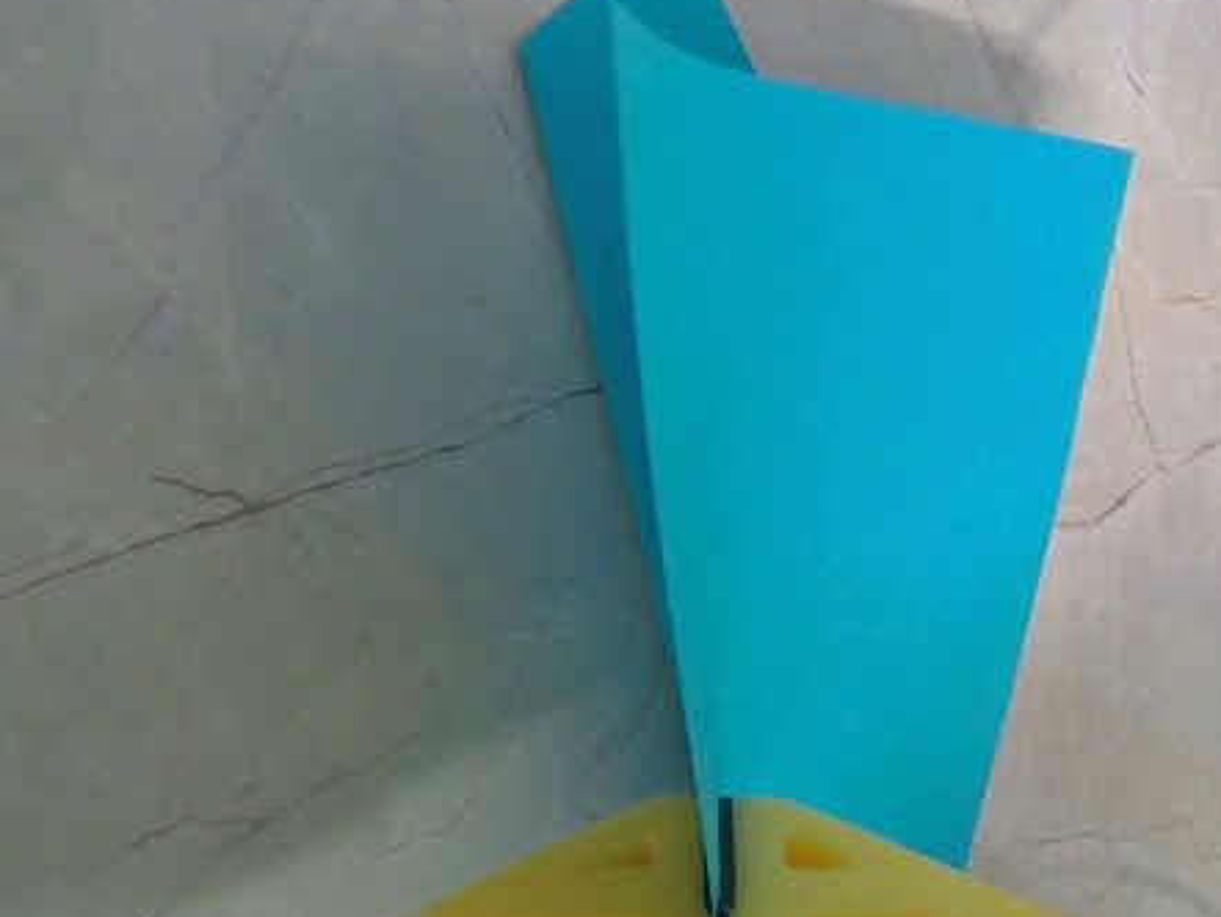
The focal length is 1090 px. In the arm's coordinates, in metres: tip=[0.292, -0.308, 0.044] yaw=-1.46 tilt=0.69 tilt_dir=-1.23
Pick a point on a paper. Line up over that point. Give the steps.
Paper: at (841, 470)
Where the gripper would land: (564, 730)
Offset right in the picture ≈ 0.036 m
Offset up in the picture ≈ 0.021 m
Picture right, in the arm's axes = (cos(yaw), sin(yaw)) = (cos(-1.46), sin(-1.46)) = (0.111, -0.994)
Picture up, in the arm's axes = (-sin(yaw), cos(yaw)) = (0.994, 0.111)
Move = offset right × picture right + offset up × picture up = 0.036 × (0.111, -0.994) + 0.021 × (0.994, 0.111) = (0.025, -0.033) m
New position = tip + move = (0.292, -0.308) + (0.025, -0.033) = (0.317, -0.341) m
Length of the move = √(0.025² + (-0.033)²) = 0.041 m
Lined up already (within 0.02 m)? 0.041 ≥ 0.02, so no
